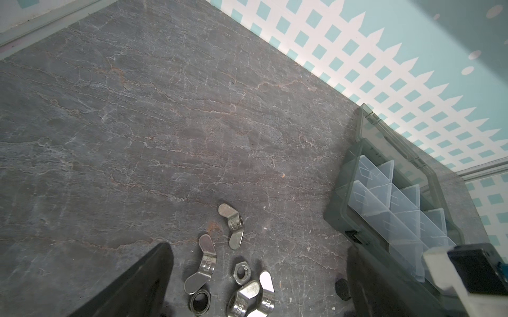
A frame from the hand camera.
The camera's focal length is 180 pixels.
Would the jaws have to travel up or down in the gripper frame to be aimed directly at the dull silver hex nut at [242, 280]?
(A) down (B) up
A
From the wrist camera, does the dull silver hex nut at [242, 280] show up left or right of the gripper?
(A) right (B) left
B
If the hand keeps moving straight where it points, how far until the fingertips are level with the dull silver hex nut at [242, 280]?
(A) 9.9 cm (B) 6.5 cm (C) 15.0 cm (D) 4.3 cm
B
